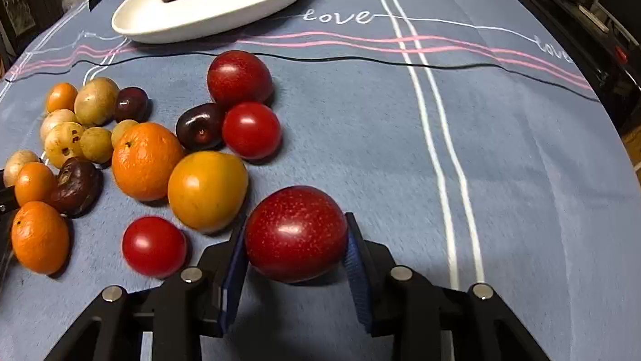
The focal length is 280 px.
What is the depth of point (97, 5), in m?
0.418
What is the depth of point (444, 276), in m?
0.106
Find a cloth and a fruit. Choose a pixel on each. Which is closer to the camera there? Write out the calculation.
Cloth: at (529, 172), depth ≈ 12.8 cm
Fruit: at (297, 234), depth ≈ 9.1 cm
Comparison: 9.1 < 12.8
Closer to the camera: fruit
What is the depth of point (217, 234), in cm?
13.2
